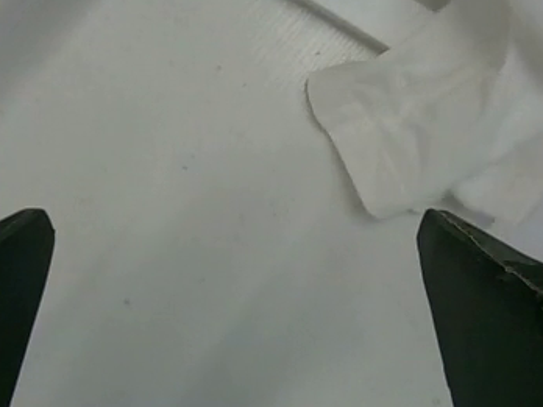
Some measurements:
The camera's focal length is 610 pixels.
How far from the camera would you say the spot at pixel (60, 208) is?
approximately 352 millimeters
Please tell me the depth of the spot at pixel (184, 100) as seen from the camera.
approximately 342 millimeters
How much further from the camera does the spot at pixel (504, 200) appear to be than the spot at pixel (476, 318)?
approximately 222 millimeters
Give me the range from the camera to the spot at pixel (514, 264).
approximately 106 millimeters
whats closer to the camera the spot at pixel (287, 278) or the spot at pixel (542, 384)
the spot at pixel (542, 384)
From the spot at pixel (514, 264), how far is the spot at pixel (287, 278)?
approximately 253 millimeters
